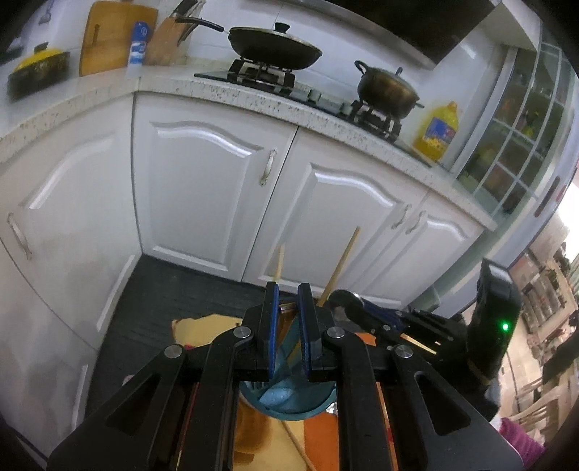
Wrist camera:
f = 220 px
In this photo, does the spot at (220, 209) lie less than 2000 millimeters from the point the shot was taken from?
yes
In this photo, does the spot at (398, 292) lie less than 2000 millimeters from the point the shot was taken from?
yes
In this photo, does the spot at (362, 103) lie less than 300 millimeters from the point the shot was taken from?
no
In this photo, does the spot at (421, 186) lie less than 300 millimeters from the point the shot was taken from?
no
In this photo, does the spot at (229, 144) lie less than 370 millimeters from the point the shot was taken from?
no
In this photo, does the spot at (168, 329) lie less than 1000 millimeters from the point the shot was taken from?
yes
